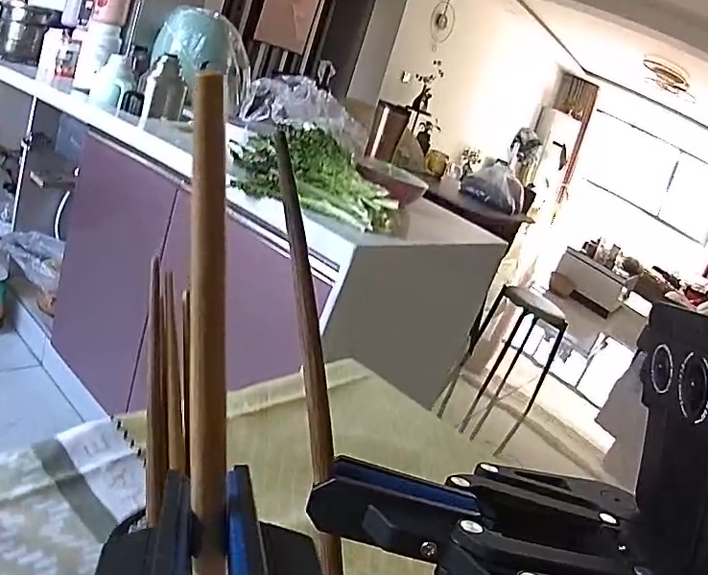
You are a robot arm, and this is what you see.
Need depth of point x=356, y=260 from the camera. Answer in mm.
856
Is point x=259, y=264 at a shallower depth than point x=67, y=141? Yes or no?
yes
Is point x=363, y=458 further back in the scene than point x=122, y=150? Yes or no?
no
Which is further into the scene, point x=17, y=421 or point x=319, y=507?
point x=17, y=421
